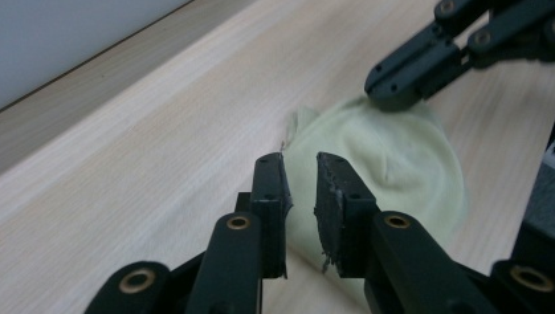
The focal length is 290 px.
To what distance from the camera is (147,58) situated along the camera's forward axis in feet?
0.576

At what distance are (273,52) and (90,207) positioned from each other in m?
0.139

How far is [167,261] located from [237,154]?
61mm

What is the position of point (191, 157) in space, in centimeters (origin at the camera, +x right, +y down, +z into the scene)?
(-4.4, 0.0, 14.8)

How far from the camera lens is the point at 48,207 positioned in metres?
0.128

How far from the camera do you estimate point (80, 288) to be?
11.5 centimetres

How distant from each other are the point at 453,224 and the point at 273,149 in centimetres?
9.2

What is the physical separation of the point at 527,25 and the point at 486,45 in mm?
13

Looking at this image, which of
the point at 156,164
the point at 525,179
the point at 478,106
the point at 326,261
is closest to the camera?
the point at 326,261

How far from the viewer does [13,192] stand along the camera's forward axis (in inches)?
5.07

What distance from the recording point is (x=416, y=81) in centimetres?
12.6

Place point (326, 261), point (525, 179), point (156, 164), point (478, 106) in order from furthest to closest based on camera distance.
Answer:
1. point (478, 106)
2. point (525, 179)
3. point (156, 164)
4. point (326, 261)

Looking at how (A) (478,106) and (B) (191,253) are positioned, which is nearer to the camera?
(B) (191,253)

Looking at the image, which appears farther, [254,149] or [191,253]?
[254,149]

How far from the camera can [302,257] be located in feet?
0.420

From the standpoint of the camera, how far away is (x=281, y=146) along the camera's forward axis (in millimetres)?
158

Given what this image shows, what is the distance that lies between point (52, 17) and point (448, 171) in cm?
20.2

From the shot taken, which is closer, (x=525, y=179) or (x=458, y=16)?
(x=458, y=16)

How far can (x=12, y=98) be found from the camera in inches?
5.66

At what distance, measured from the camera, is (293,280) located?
0.414 feet

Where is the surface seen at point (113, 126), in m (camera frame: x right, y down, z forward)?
(-0.087, -0.016, 0.151)

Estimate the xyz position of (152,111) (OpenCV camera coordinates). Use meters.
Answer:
(-0.069, -0.025, 0.158)

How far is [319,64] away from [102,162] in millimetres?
141
